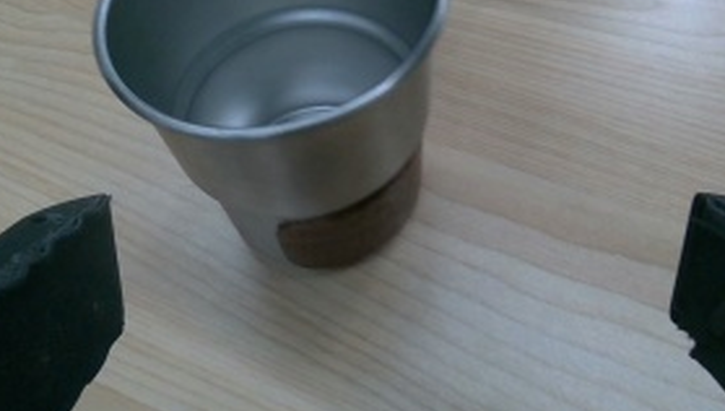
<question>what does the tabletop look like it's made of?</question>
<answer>It looks like light-colored wood or a wood-grain laminate.</answer>
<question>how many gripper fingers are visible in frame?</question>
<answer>Two</answer>
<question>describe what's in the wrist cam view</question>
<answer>An empty silver metal cup with a brown band around its lower part sits on a light wood-grain surface, with black gripper fingers at the left and right edges.</answer>
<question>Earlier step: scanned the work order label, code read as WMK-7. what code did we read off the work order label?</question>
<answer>The work order label code was WMK-7.</answer>
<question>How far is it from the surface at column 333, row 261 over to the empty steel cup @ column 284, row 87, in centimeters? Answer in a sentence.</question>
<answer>The Euclidean distance from the surface at column 333, row 261 to the empty steel cup @ column 284, row 87 measures 5.7 cm.</answer>
